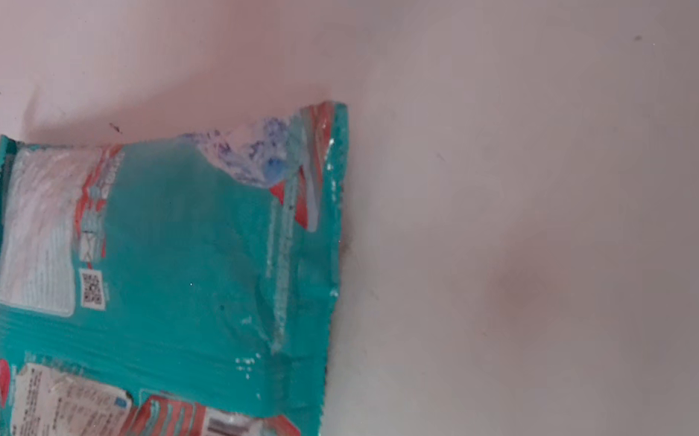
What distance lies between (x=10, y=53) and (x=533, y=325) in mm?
234

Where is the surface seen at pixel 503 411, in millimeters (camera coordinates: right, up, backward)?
(37, -46, -138)

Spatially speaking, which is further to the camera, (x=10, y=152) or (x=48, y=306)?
(x=10, y=152)

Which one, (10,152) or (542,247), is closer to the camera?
(542,247)

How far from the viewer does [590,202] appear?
0.134 m

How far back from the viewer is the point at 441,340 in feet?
0.472

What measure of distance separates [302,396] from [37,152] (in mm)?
138

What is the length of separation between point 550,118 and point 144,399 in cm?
13.2

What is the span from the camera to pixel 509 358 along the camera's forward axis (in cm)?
13.8

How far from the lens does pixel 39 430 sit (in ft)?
0.494

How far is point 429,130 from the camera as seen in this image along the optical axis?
147mm

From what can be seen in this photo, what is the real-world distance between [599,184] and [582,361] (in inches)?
1.54

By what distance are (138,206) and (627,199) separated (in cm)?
12.5

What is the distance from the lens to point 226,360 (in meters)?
0.131

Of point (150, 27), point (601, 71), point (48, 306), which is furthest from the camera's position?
point (150, 27)

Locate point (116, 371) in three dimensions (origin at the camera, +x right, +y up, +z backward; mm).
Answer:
(-74, -46, -146)

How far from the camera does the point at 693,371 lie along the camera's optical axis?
12.7cm

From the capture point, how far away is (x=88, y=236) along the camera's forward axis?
0.150 meters

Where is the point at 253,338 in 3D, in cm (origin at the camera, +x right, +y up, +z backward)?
(-2.6, -3.0, -13.0)

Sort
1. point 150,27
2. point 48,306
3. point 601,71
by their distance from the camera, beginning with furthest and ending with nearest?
point 150,27
point 48,306
point 601,71

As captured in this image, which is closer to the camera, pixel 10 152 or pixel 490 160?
pixel 490 160

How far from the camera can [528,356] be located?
0.448ft

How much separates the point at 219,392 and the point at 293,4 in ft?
0.371
